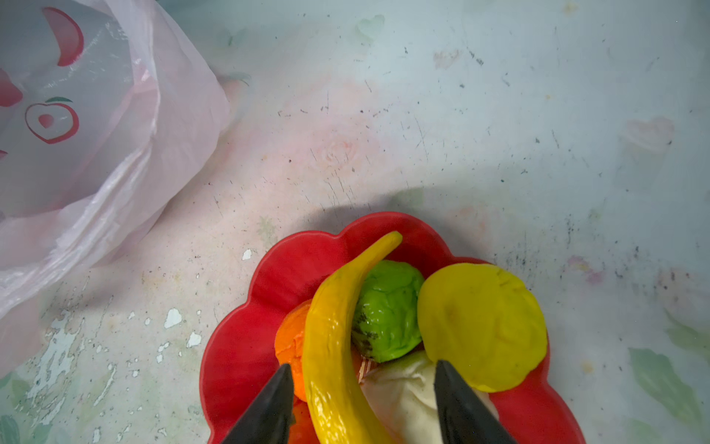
(1) Roughly how far is the round yellow fruit at <479, 323> from the green fruit at <388, 311> in the actual scene in centimetres? Digits only.
Solution: 5.5
(2) Camera-to-green fruit at <388, 311> range in centimetres? Digits only.
Solution: 15.9
(3) Which one is more in the foreground, the round yellow fruit at <479, 323> or point <189, 380>?
Solution: round yellow fruit at <479, 323>
(4) closest to cam between point <577, 329> and point <314, 33>?
Solution: point <577, 329>
